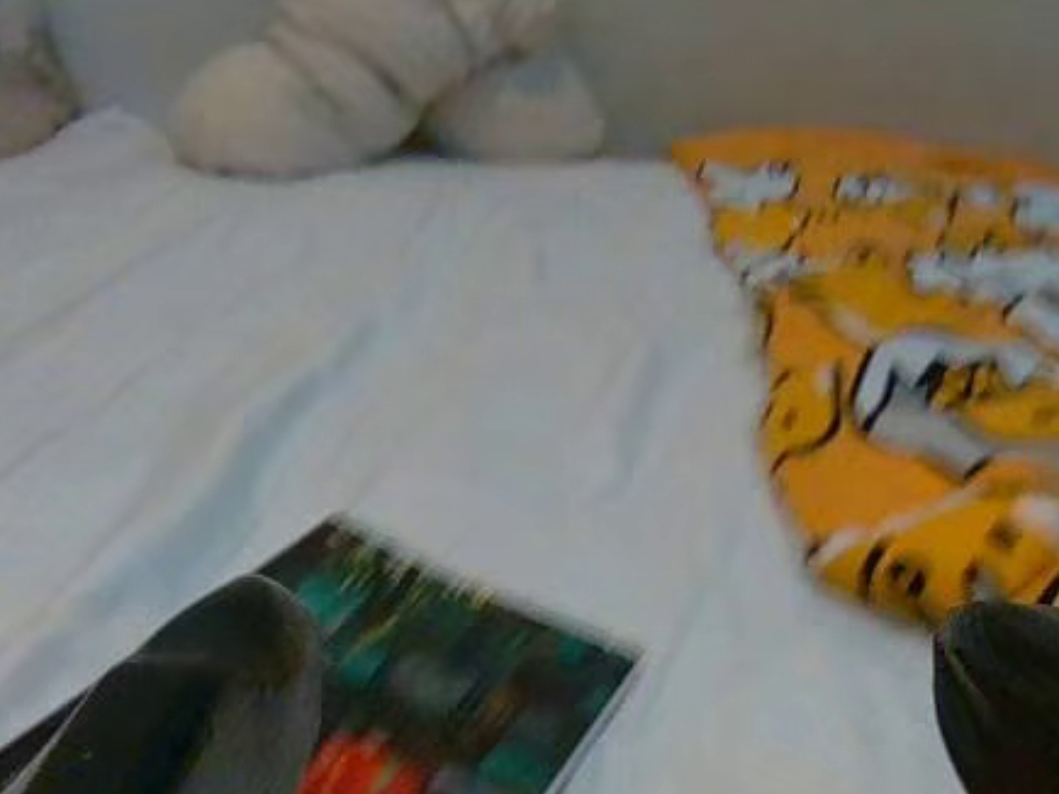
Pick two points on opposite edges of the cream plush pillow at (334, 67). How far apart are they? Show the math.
True size ≈ 38.4 cm
Opposite edges: (191, 78), (551, 52)
Apparent size = √((551 − 191)² + (78 − 52)²) = 361 px
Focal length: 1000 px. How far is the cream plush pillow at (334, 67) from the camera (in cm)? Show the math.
Distance = focal length × true size ÷ apparent size = 1000 × 38.4 ÷ 361 = 106.4 cm
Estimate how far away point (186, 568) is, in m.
0.41
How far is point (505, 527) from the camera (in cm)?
45.1
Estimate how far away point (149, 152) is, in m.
1.07
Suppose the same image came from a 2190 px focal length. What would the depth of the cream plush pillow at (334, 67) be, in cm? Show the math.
Distance = focal length × true size ÷ apparent size = 2190 × 38.4 ÷ 361 = 233.0 cm
